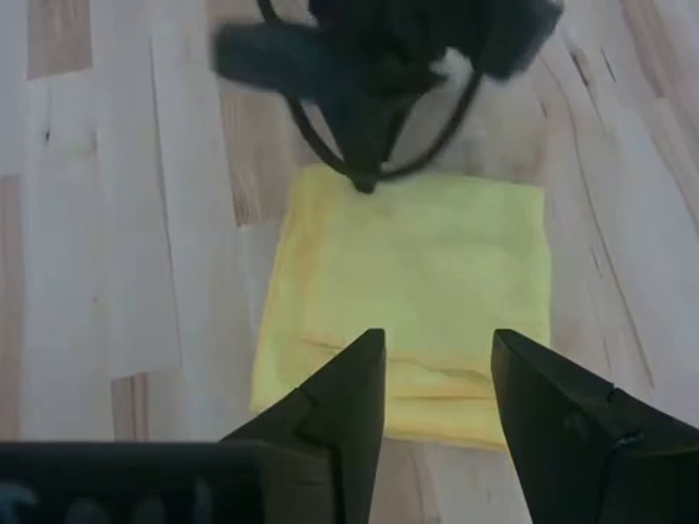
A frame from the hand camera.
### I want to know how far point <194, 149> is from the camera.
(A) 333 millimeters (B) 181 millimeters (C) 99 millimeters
A

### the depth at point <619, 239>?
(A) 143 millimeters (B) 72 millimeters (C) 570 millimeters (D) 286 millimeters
D

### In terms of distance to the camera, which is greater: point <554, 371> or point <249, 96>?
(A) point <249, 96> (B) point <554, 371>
A

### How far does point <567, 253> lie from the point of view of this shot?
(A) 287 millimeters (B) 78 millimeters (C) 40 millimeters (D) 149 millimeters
A

